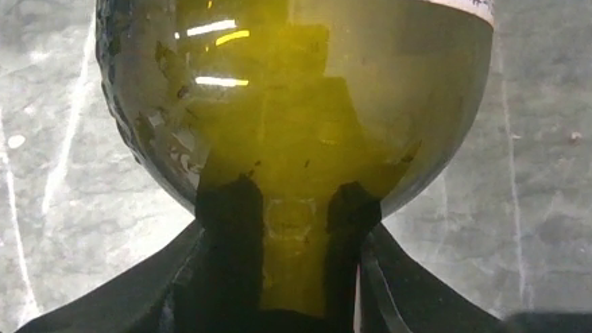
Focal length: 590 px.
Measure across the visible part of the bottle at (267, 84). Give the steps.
Actual span ≈ 6.5 cm
Endpoints: (104, 84), (483, 84)
Span in the image = 483 - 104 = 379 px
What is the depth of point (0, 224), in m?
0.258
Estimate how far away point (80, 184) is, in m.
0.242
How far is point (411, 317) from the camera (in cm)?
7.8
